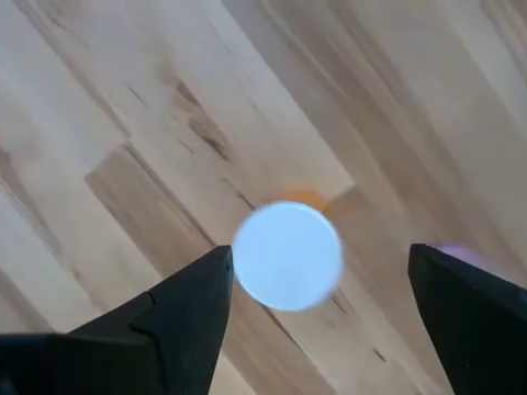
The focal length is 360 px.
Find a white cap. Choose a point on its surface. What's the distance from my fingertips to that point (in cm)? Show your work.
Where the fingertips would meet: at (327, 260), depth ≈ 10.9 cm
White cap: at (287, 248), depth ≈ 13.1 cm
Forward = object depth − fingertip depth = 13.1 − 10.9 = 2.2 cm
Right of the fingertips ≈ -1.3 cm
Down from the fingertips ≈ -0.1 cm
Distance = √(forward² + right² + down²) = √(2.2² + (-1.3)² + (-0.1)²) = 2.6 cm
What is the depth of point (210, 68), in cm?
20.1
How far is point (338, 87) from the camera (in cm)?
19.8
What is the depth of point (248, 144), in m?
0.208
